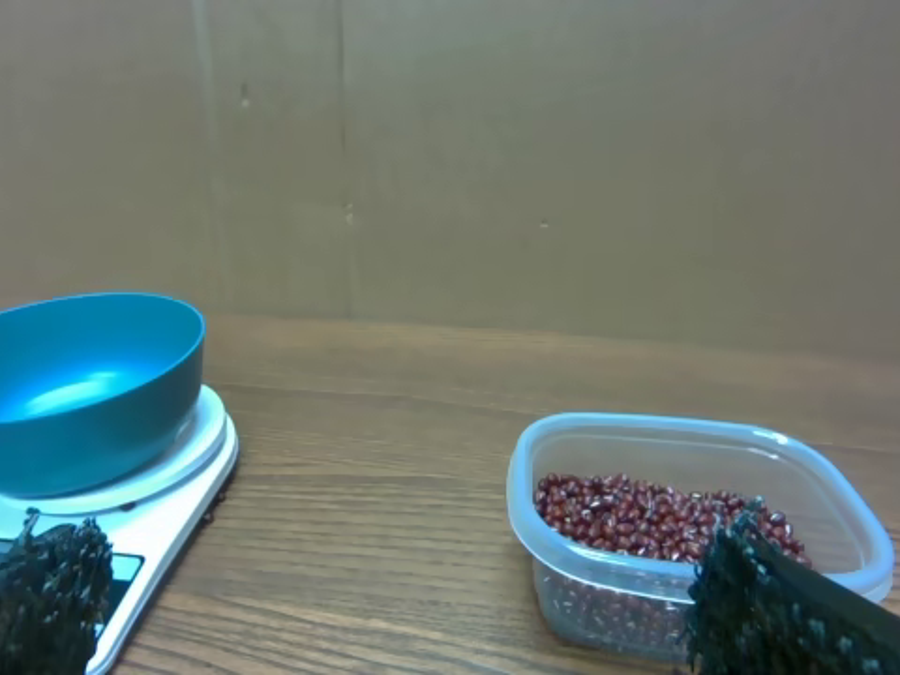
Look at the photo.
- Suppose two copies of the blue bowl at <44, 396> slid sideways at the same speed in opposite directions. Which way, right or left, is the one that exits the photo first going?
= left
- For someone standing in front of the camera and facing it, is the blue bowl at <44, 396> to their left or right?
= right
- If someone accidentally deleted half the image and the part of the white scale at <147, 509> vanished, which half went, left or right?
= left
